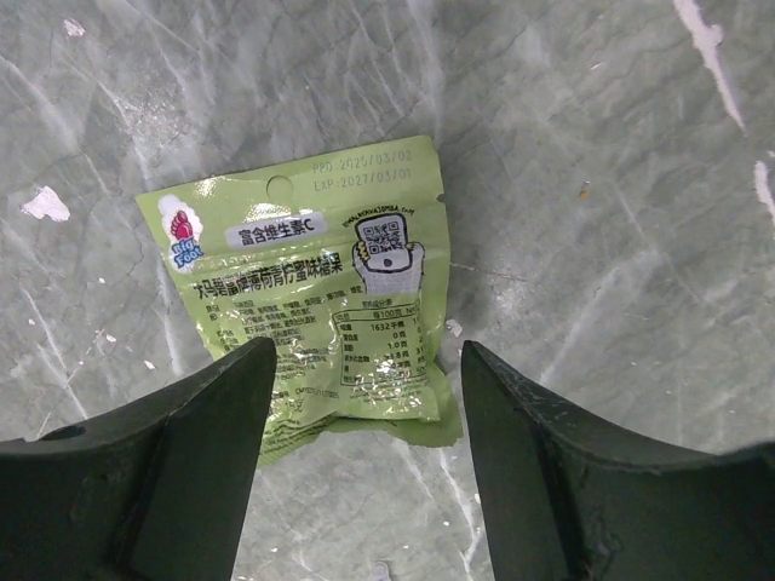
Question: Which way must you shift to be aligned with the green packet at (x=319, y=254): left or right? Return JSON.
Answer: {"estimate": "left"}

Question: Measured only along the gripper's pointing direction, how far away from the fingertips is the green packet? I need it in mm. Return JSON.
Answer: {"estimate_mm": 21}

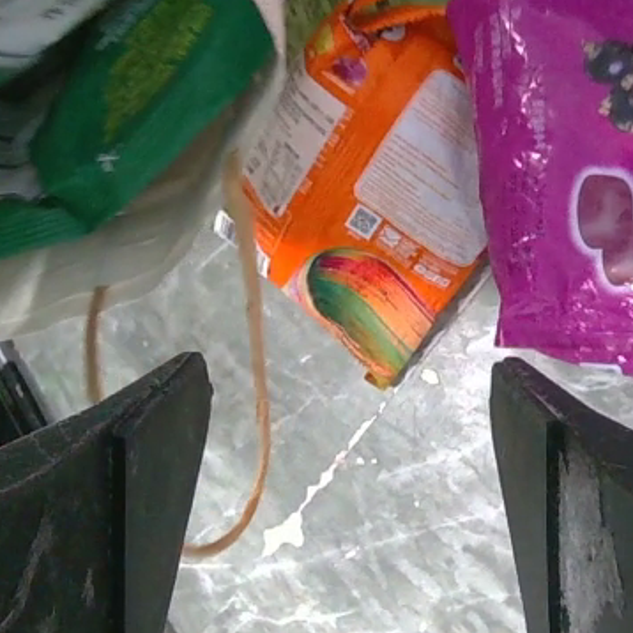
Question: Measured only along the gripper's pointing direction, how far away from the fingertips is the red-orange snack packet at (x=359, y=177)? I need it in mm. Return JSON.
Answer: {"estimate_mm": 129}

